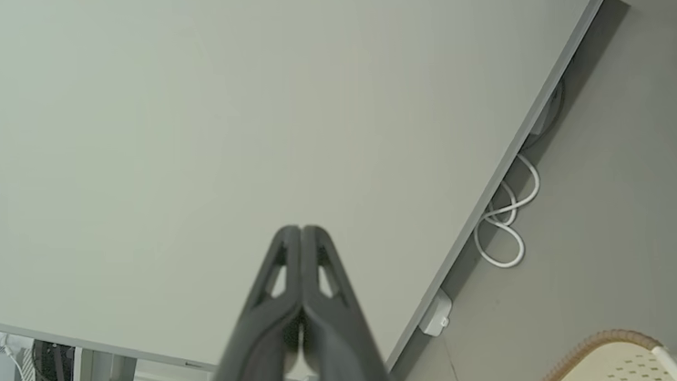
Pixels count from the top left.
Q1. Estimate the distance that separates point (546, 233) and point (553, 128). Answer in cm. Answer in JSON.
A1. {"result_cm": 19.0}

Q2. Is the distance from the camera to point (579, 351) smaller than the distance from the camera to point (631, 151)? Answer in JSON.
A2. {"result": true}

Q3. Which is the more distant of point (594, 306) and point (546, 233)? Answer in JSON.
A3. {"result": "point (546, 233)"}

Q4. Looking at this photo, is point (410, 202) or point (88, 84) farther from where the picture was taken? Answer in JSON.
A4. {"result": "point (410, 202)"}

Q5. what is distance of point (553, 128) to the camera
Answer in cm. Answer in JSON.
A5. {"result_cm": 80.6}

